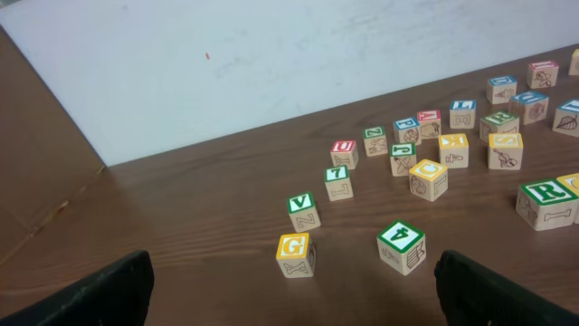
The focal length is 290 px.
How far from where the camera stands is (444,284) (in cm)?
9.0

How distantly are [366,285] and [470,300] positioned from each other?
0.195 metres

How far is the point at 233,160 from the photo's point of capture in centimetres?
53.6

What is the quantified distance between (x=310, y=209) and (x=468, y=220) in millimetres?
156

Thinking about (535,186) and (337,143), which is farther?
(337,143)

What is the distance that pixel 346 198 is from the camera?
36.2 centimetres

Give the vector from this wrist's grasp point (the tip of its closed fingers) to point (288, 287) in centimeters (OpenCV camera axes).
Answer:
(-0.2, 8.5, 18.5)

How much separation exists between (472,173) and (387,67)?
30.1cm

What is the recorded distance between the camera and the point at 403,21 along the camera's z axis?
51.9 cm

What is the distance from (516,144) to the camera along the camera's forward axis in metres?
0.309

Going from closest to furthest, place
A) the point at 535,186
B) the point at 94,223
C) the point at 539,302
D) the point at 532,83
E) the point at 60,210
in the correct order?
1. the point at 539,302
2. the point at 535,186
3. the point at 532,83
4. the point at 94,223
5. the point at 60,210

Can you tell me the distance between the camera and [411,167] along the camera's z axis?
355 mm

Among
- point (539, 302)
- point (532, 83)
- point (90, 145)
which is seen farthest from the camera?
point (90, 145)

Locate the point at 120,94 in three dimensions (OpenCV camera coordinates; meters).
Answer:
(-0.357, -0.144, 0.610)

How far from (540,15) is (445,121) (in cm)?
29.4

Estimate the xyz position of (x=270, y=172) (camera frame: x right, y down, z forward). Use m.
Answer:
(-0.034, 0.014, 0.466)

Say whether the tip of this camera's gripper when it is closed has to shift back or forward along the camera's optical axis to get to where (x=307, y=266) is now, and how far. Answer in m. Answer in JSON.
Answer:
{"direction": "forward", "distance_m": 0.179}

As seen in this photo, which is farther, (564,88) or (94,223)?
(94,223)

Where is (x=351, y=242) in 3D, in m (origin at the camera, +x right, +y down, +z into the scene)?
(0.062, 0.081, 0.303)

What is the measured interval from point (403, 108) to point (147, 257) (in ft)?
1.643

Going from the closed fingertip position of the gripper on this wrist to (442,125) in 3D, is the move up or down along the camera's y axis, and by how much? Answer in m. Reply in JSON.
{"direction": "up", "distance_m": 0.090}

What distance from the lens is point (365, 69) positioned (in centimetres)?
56.6

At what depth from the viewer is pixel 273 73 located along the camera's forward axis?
576 millimetres

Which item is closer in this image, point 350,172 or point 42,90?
point 350,172

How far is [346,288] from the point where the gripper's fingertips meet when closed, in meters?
0.191

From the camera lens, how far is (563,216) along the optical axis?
0.802ft

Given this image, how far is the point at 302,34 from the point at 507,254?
456 mm
